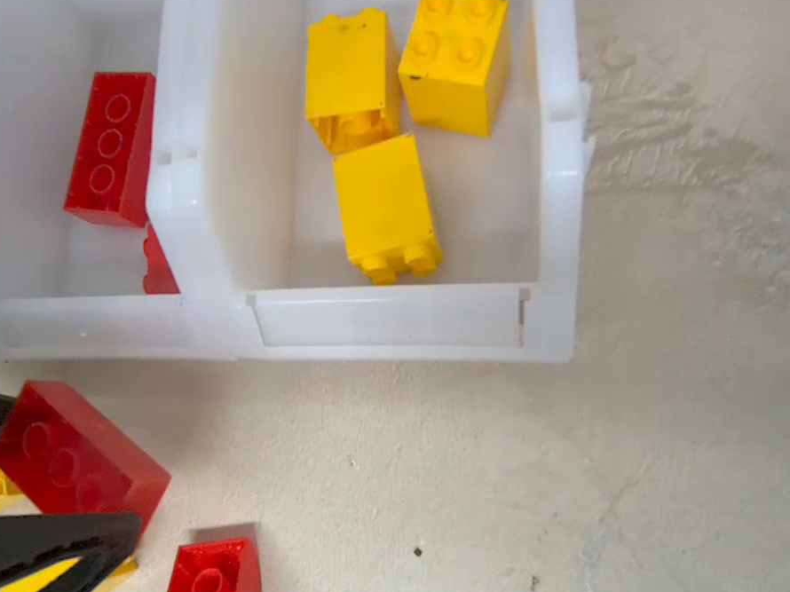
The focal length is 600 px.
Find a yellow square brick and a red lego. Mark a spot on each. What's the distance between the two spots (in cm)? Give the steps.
Yellow square brick: pixel (351, 89), depth: about 22.8 cm
Red lego: pixel (114, 148), depth: about 28.0 cm
Offset in the image plane: about 10.9 cm
Depth offset = 28.0 - 22.8 = 5.2 cm
Straight-line distance = sqrt(offset in the image plane^2 + depth offset^2) = sqrt(10.9^2 + 5.2^2) = 12.1 cm
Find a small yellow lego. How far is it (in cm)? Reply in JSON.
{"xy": [452, 71], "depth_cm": 21.1}
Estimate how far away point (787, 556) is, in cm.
19.0
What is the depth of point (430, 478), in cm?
22.9
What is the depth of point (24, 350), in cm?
25.6
